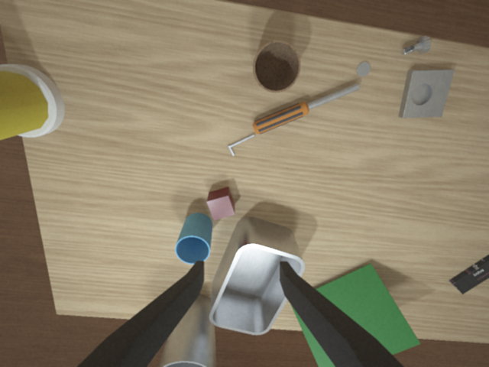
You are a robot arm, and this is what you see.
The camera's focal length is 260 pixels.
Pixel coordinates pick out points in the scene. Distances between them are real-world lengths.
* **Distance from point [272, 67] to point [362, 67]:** 12.0 centimetres
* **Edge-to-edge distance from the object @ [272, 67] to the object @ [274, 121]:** 3.0 centimetres
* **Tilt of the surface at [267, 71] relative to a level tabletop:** 0 degrees
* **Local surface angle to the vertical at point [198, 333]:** 6 degrees
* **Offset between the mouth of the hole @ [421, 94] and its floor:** 0.6 centimetres
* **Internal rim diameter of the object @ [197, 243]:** 4.7 centimetres
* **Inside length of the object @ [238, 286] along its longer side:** 16.0 centimetres
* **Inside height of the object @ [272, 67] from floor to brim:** 4.7 centimetres
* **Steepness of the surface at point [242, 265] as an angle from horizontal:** 0 degrees
